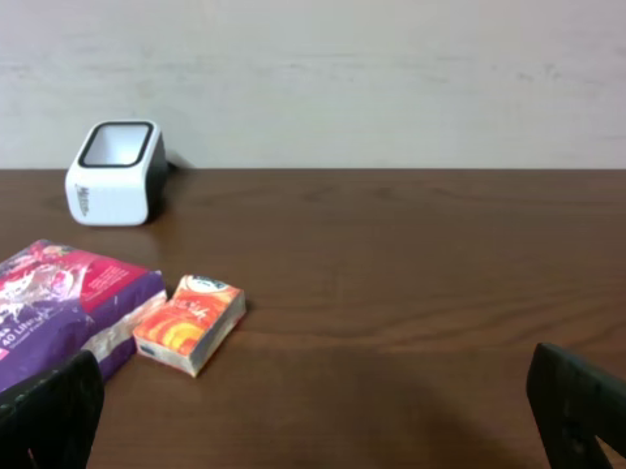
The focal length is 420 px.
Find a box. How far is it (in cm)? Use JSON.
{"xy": [183, 331], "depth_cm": 29.3}
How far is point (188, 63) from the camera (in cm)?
53.0
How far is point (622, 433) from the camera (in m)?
0.068
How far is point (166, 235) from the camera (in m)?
0.452
